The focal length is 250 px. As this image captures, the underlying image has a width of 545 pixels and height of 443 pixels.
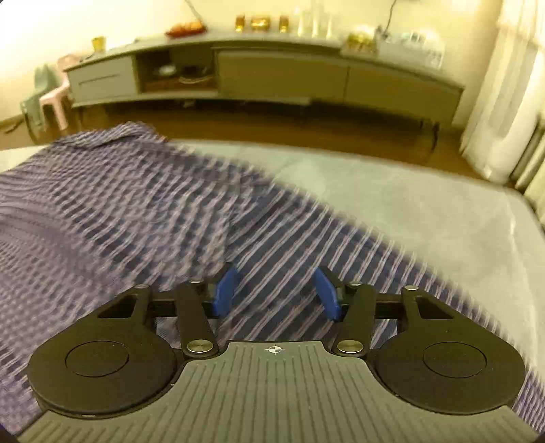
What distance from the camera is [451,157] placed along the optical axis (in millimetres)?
1152

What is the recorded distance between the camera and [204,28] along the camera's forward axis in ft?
3.349

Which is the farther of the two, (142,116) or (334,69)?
(142,116)

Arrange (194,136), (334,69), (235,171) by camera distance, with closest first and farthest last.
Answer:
1. (235,171)
2. (334,69)
3. (194,136)

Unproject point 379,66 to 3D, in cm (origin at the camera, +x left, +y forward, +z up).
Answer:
(-41.1, 83.2, 61.9)

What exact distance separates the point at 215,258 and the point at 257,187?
0.071m

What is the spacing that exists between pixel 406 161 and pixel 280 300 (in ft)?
3.757

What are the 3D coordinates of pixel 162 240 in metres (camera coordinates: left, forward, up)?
(0.082, 0.168, -0.014)

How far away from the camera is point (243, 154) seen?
252 mm

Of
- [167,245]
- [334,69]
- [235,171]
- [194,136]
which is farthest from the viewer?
[194,136]

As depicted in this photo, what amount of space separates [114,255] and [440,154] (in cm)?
146.1

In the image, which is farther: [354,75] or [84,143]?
[354,75]

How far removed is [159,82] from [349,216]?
4.281ft

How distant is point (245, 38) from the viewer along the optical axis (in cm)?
87.2

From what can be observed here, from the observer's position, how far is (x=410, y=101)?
903 mm

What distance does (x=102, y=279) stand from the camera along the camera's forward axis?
143 millimetres

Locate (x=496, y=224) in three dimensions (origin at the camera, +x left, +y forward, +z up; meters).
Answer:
(-0.245, 0.207, -0.004)

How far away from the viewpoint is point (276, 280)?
0.524 feet

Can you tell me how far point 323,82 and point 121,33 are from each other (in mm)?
1340

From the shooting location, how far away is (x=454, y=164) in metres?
1.115

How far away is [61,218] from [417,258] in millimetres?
304

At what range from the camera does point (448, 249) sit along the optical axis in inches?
7.26

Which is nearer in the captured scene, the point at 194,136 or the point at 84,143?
the point at 84,143
